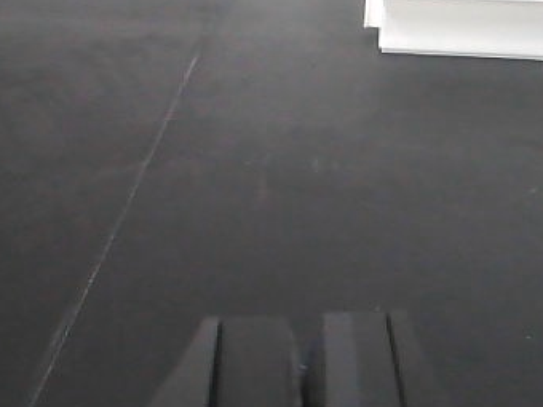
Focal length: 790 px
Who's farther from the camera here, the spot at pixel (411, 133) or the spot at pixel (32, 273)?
spot at pixel (411, 133)
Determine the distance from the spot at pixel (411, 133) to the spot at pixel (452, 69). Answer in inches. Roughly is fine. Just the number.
4
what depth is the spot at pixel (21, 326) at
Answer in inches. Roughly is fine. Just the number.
14
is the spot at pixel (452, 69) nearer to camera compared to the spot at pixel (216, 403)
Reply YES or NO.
NO.
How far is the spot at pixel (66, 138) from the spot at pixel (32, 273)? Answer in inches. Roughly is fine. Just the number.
5
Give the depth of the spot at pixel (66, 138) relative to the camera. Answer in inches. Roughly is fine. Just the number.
19
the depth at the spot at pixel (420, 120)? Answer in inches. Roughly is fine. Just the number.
20
